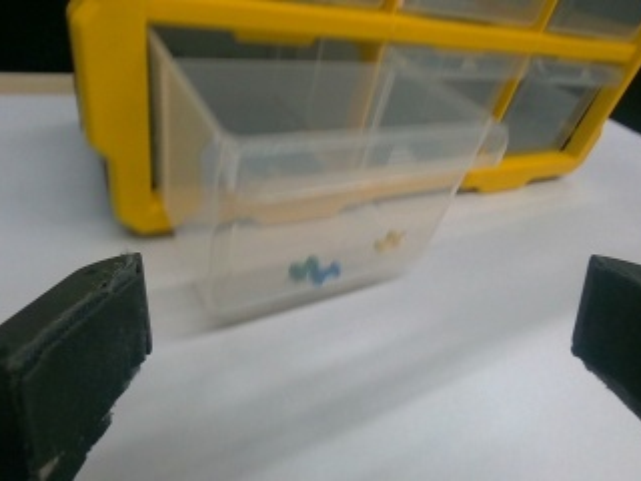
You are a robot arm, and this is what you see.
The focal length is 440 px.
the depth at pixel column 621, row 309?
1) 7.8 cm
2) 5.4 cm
1
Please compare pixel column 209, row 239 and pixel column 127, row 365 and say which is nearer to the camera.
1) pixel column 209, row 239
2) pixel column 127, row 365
2
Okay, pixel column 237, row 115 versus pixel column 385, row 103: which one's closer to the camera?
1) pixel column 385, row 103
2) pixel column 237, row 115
2
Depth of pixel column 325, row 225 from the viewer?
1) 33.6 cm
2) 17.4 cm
2
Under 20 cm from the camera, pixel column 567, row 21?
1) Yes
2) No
2
